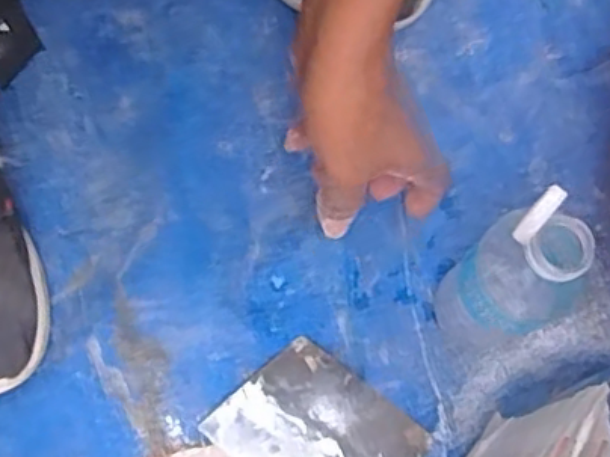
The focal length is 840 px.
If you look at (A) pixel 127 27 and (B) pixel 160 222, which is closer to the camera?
(B) pixel 160 222

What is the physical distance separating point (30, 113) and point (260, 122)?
0.17 meters

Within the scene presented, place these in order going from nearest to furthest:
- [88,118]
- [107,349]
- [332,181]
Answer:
[332,181]
[107,349]
[88,118]

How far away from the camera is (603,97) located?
0.64 m

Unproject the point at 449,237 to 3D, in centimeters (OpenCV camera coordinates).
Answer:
(10.6, 0.7, 61.6)

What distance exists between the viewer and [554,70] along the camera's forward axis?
0.64 metres

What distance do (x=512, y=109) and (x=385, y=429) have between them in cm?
25.5

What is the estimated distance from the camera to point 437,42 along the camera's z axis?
0.65 m

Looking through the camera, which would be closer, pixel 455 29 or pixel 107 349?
pixel 107 349

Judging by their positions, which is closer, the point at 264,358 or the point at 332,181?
the point at 332,181

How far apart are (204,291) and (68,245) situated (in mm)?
110

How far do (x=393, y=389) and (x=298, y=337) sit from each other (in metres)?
0.07

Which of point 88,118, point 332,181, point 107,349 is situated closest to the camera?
point 332,181

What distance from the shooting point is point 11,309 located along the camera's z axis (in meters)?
0.56

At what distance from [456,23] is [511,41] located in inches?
1.75

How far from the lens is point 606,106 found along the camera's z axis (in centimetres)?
63.9

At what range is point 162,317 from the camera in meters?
0.57

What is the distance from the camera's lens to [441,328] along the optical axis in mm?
605

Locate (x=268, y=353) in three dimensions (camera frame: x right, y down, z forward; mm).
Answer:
(-26, 88, 590)

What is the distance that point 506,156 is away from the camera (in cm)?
61.2

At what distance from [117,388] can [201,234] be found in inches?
4.76

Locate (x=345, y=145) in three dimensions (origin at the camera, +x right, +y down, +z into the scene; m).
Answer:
(0.020, -0.042, 0.424)

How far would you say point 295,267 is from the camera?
0.59m
